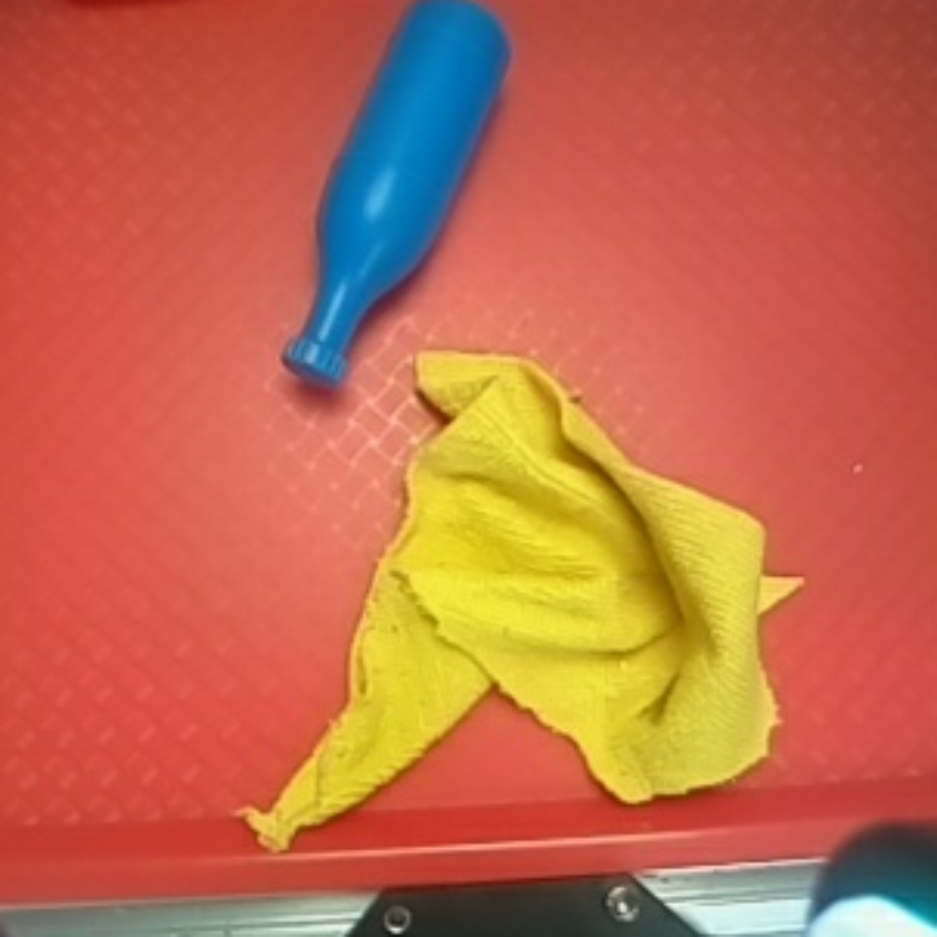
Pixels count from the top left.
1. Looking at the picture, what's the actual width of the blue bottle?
Close to 34 mm.
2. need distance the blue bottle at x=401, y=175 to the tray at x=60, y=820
About 202 mm apart.
